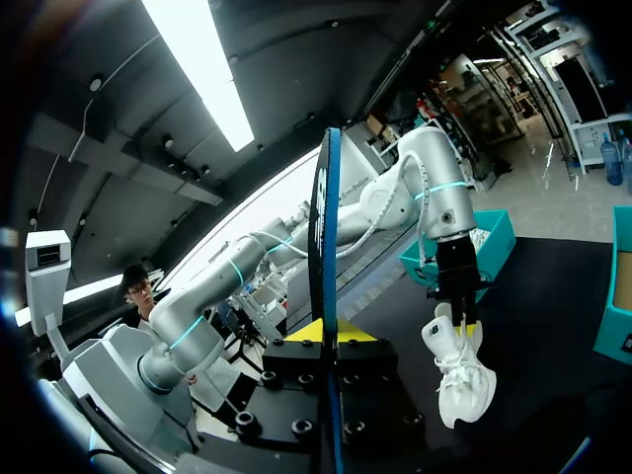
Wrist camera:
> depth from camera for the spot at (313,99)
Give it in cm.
The camera is 384.6 cm from the spot at (313,99).
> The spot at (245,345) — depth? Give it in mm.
Approximately 3932 mm.
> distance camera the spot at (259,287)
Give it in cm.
Approximately 448.1 cm.
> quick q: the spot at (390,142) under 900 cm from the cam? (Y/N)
Y
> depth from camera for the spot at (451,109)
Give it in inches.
That's 90.6 in.
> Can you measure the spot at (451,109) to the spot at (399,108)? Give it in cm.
I get 88.8 cm.
